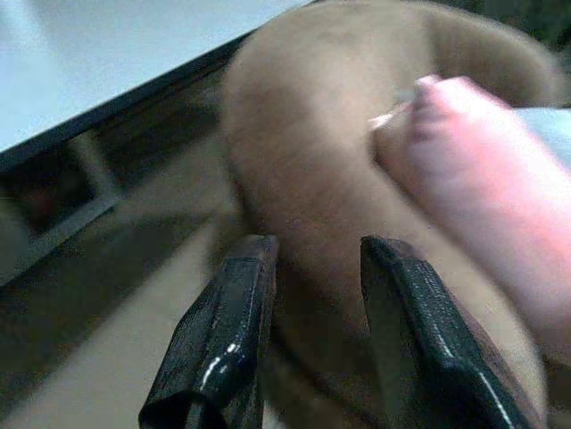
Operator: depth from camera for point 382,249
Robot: 8.6 cm
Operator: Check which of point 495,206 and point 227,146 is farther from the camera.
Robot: Point 227,146
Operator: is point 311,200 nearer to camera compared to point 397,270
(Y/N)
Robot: N
